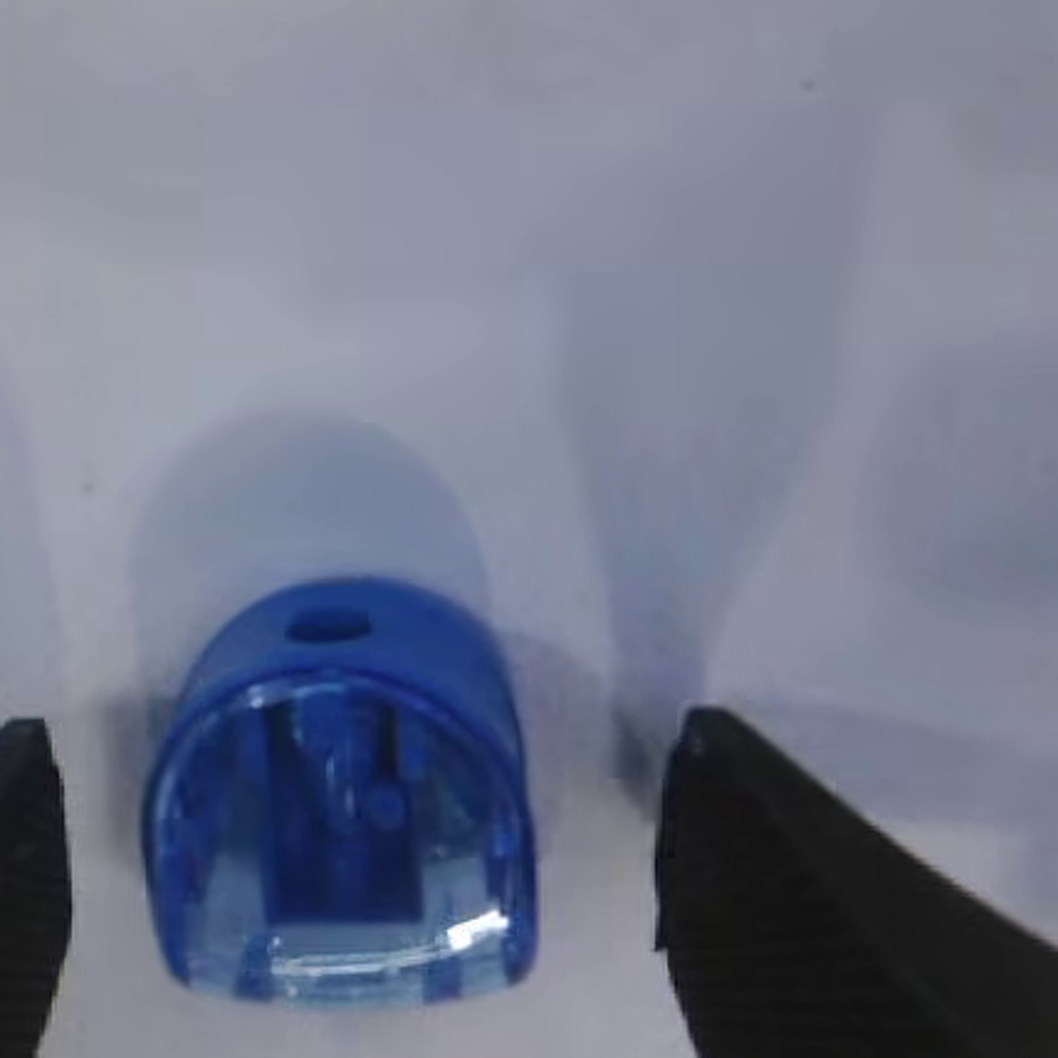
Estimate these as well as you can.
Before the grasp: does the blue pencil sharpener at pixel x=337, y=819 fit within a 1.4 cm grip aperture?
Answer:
no
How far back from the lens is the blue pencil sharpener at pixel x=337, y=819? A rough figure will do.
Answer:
0.11 m
